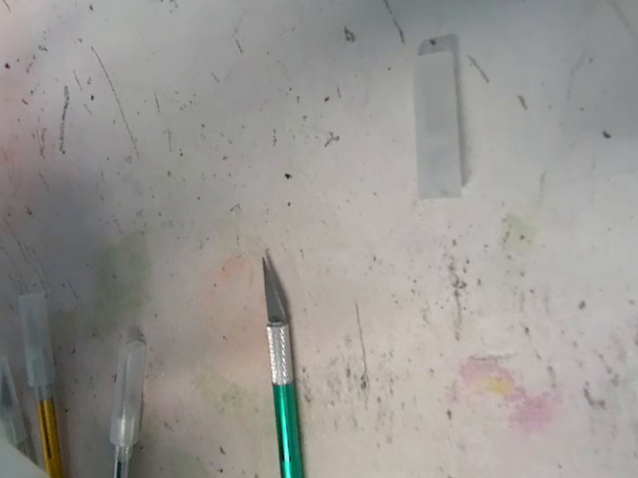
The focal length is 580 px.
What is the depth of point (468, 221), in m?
0.180
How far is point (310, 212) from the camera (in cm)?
20.7
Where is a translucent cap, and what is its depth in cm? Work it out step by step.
Pixel: (131, 361)
Endpoints: (122, 448), (135, 339)
Size in the image = sqrt((135 - 122)^2 + (448 - 339)^2) = 110 px
True size: about 5.0 cm
Distance from the camera = focal length * true size / size in the image = 580 * 5.0 / 110 = 26.4 cm
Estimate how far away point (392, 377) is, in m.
0.197
